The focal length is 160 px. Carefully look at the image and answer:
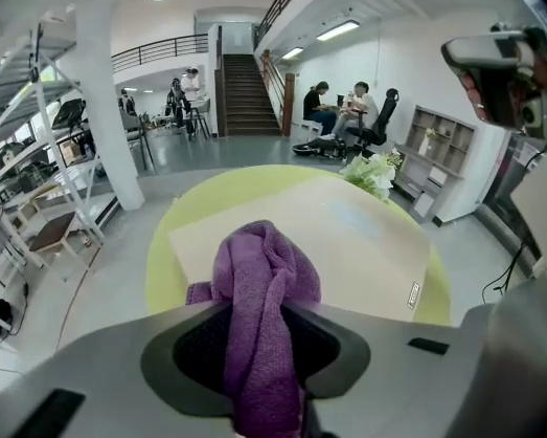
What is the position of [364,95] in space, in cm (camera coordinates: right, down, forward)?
(132.4, -172.6, 175.6)

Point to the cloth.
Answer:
(264, 288)

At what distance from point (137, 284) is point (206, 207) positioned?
3.215 ft

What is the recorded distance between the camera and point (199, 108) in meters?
2.313

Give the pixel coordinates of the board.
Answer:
(355, 234)

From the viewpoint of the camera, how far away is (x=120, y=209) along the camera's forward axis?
128.6cm

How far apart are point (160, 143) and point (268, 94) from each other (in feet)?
9.558

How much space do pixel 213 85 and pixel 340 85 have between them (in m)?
2.633

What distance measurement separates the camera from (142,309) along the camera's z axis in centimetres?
67.1

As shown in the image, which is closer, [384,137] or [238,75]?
[384,137]

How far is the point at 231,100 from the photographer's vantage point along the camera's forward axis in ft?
10.420

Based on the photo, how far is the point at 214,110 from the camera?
96.25 inches

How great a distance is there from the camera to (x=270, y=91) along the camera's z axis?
349.2 cm

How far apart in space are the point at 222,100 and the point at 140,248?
2874mm

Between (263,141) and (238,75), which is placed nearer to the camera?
(263,141)

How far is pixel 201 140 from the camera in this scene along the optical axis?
2.545m

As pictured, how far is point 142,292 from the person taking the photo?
745 mm

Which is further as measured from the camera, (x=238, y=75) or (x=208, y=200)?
(x=238, y=75)

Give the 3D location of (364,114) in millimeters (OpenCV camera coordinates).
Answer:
(1331, -1480, 1880)
